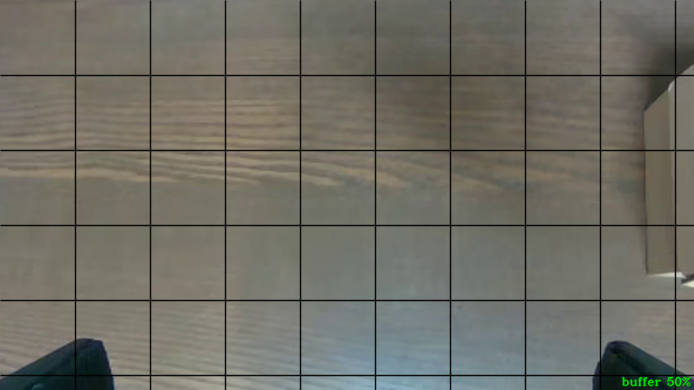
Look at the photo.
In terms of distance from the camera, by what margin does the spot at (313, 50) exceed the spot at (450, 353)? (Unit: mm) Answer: 77mm.
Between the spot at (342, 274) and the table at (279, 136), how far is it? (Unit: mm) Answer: 140mm.
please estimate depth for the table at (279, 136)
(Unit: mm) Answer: 484mm.
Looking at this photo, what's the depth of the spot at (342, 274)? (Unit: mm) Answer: 447mm.
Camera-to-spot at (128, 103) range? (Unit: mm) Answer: 521mm.
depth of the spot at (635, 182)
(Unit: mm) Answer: 419mm.
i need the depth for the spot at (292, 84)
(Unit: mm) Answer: 492mm.
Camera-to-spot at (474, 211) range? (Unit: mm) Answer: 438mm.
